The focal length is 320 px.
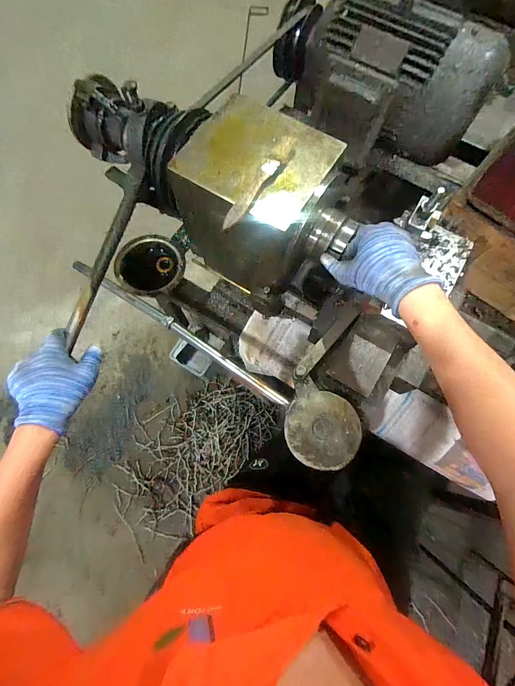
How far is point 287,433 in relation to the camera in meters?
0.42

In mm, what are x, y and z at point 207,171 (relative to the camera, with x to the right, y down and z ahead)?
(-61, -208, 386)

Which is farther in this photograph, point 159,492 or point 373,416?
point 159,492

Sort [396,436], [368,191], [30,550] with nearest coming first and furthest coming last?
[396,436] → [368,191] → [30,550]

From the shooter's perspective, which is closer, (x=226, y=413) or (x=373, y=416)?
(x=373, y=416)

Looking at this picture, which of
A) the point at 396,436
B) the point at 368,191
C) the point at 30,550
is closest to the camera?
the point at 396,436

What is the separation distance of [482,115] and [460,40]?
54.5cm

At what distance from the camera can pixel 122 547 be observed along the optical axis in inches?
44.83

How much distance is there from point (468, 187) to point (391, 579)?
65.2cm

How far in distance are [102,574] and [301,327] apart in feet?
3.74

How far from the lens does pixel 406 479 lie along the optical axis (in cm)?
58.9

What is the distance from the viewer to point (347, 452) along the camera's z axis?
1.353 feet

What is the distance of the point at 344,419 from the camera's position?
42.4 cm

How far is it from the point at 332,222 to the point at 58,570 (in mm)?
1377

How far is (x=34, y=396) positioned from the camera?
353 mm

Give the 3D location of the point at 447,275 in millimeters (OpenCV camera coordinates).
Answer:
(274, -97, 459)

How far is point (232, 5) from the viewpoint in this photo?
57.19 inches

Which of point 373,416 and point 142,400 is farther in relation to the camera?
point 142,400

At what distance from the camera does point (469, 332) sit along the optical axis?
314 millimetres

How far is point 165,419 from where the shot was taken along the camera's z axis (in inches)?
50.50

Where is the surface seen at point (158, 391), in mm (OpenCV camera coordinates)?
(-420, 206, 1344)

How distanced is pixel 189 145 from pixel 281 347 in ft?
1.20

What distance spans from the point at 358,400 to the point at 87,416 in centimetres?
119.1
